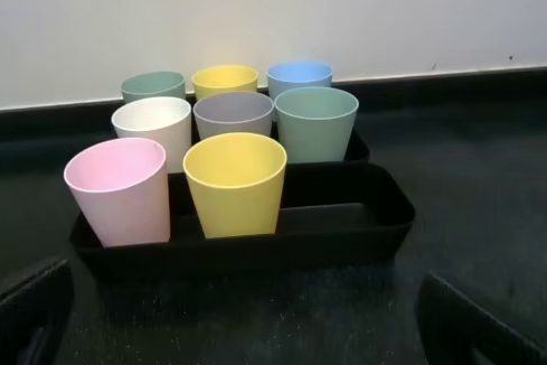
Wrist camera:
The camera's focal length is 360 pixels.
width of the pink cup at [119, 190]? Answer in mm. 64 millimetres
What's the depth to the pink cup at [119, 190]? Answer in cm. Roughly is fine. 23 centimetres
